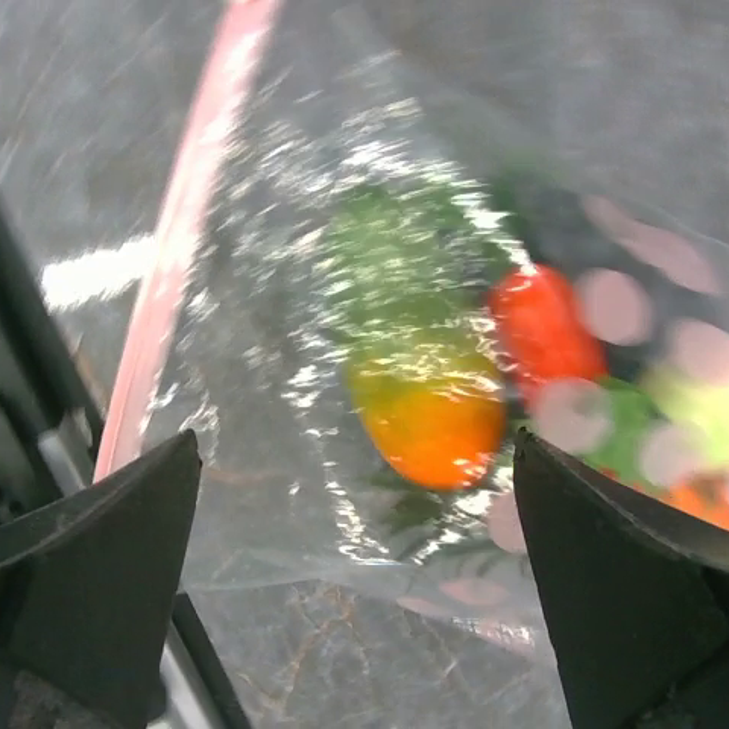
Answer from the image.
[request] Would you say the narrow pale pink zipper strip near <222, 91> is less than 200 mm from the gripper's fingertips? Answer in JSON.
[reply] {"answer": true}
